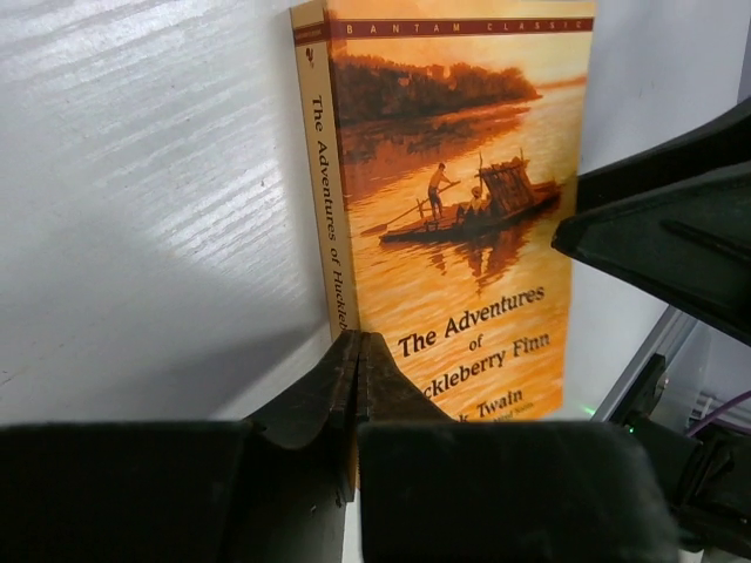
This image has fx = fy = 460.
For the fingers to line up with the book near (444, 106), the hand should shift 25 mm right.
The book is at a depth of 136 mm.
